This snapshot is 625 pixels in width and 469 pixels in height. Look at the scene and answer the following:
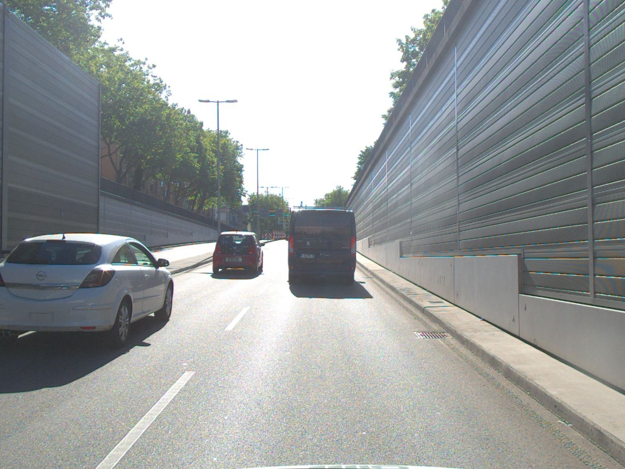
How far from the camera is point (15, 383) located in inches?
256

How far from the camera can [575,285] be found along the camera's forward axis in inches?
268

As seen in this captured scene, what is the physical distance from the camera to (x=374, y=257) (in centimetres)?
3001

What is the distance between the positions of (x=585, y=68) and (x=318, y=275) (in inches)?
479

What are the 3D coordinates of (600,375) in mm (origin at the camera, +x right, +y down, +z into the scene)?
(2879, 1345, 6257)

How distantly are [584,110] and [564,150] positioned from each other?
62cm

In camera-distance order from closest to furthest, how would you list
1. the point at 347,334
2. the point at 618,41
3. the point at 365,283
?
the point at 618,41 → the point at 347,334 → the point at 365,283

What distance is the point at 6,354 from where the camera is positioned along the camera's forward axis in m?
7.69

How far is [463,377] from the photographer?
272 inches

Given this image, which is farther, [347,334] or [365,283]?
[365,283]

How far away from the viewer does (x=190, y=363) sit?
7496mm

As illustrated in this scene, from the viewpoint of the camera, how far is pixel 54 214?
13469 mm

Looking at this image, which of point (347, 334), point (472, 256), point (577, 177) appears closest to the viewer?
point (577, 177)

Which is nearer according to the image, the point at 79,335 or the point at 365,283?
the point at 79,335

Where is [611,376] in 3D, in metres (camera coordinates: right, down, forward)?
(2.83, 1.28, 5.92)

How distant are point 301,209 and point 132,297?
12.3m

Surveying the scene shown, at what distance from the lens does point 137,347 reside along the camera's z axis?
27.9 ft

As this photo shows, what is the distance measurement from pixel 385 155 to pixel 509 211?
16.2 meters

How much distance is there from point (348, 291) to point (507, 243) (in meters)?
7.89

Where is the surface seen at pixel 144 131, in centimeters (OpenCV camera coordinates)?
(-1603, -939, 6060)

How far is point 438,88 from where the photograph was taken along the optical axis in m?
14.5

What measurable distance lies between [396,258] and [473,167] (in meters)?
10.5
